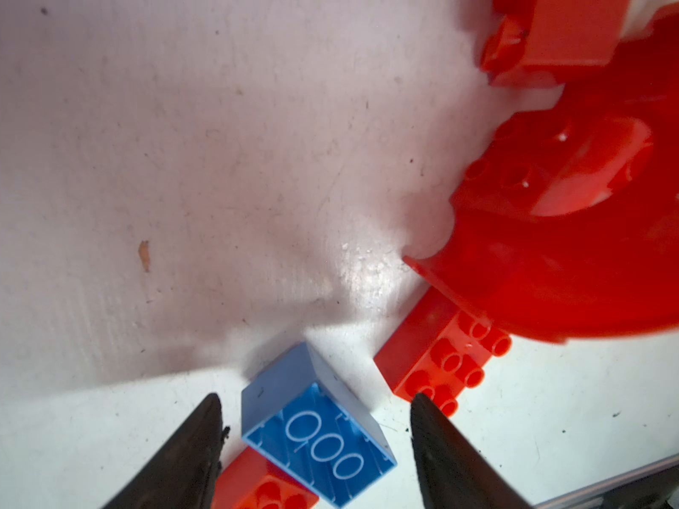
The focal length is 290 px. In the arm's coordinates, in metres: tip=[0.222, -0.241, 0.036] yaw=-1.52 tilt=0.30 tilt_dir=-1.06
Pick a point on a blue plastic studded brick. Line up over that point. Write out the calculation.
Blue plastic studded brick: at (315, 435)
Spot straight below the gripper: (314, 411)
Offset right in the image ≈ -0.001 m
Offset up in the image ≈ -0.010 m
Image right, in the arm's axes = (cos(yaw), sin(yaw)) = (cos(-1.52), sin(-1.52)) = (0.051, -0.999)
Image up, in the arm's axes = (-sin(yaw), cos(yaw)) = (0.999, 0.051)
Move = offset right · image right + offset up · image up = -0.001 · (0.051, -0.999) + (-0.010) · (0.999, 0.051) = (-0.010, 0.000) m
New position = tip + move = (0.222, -0.241) + (-0.010, 0.000) = (0.212, -0.241) m
Length of the move = √((-0.010)² + 0.000²) = 0.010 m
Lined up before moving (within 0.02 m)? 0.010 < 0.02, so yes
